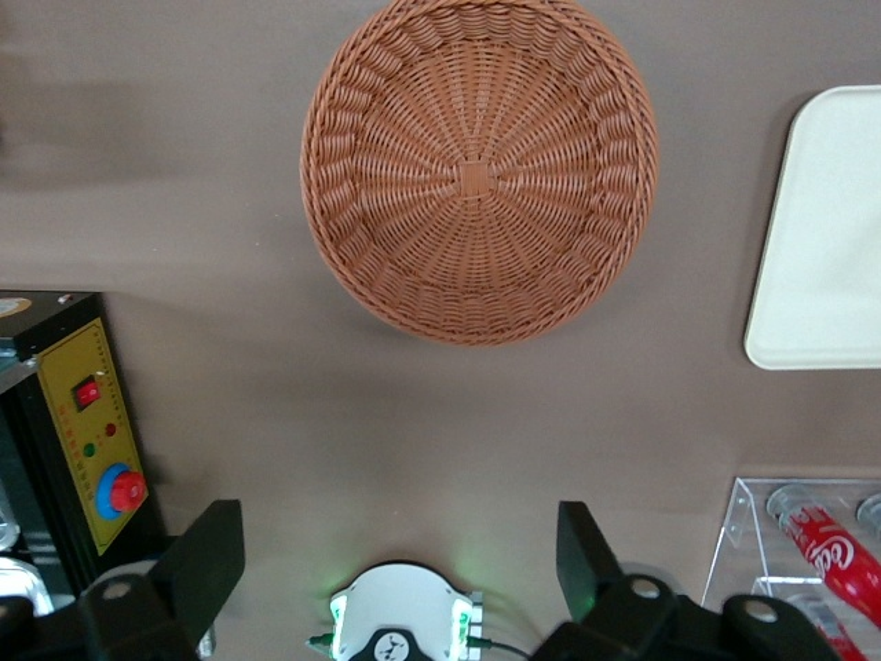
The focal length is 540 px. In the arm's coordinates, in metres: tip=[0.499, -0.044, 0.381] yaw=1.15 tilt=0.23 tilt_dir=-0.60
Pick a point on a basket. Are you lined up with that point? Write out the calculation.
Basket: pixel (478, 164)
Where the gripper would land: (444, 244)
Offset right in the image ≈ 0.031 m
Offset up in the image ≈ 0.073 m
Image right, in the arm's axes = (cos(yaw), sin(yaw)) = (cos(1.15), sin(1.15)) = (0.408, 0.913)
Image up, in the arm's axes = (-sin(yaw), cos(yaw)) = (-0.913, 0.408)
Move = offset right · image right + offset up · image up = 0.031 · (0.408, 0.913) + 0.073 · (-0.913, 0.408) = (-0.054, 0.058) m
Goal = tip + move = (0.499, -0.044) + (-0.054, 0.058) = (0.445, 0.014) m
Length of the move = √((-0.054)² + 0.058²) = 0.079 m
Lined up (within 0.02 m)? 0.079 ≥ 0.02, so no
